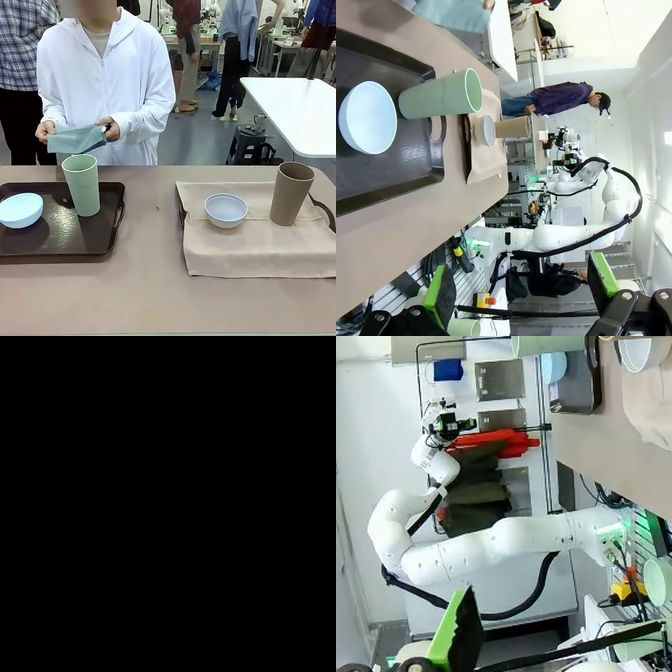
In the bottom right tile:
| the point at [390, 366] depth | 4031 millimetres. |
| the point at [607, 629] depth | 1295 millimetres. |
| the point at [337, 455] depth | 4127 millimetres. |
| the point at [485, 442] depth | 4165 millimetres. |
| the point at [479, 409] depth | 4288 millimetres. |
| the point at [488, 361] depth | 4192 millimetres. |
